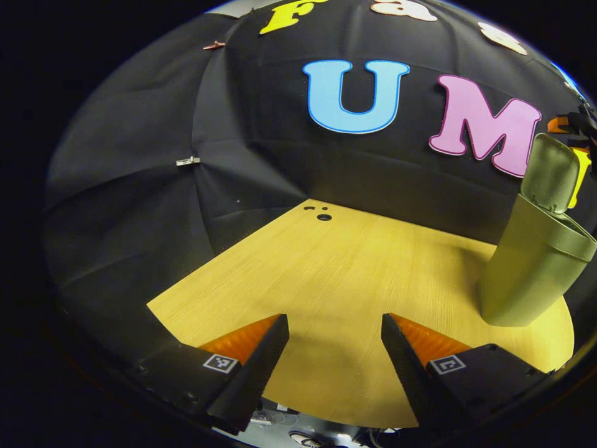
Operator: Quick one: depth of the surface at (236, 154)? Measure in millimeters. A rough figure will do. Digits only.
Robot: 759
Operator: Tell me the distance from the camera to the surface at (387, 163). Measure in millimeters. A rough figure will do. Digits only.
Robot: 550
Operator: Of the surface at (488, 256) and the surface at (478, 155), is the latter farther from the camera?
Robot: No
Operator: Compute the depth of the surface at (359, 253) in camera coordinates. Measure in millimeters. A rough figure will do. Digits only.
Robot: 515
Operator: Judging from the image, how far is the surface at (359, 253) from the surface at (499, 226)? Measure in millimeters. A rough figure will do. Digits only.
Robot: 524
Operator: From the camera, how far is the surface at (364, 101)? Measure in millimeters. A rough figure will do. Digits only.
Robot: 463
Operator: Give the 3D distance separating the surface at (387, 163) and the surface at (478, 155). Measure in millimeters. A rough figure will do. Digits only.
Robot: 300
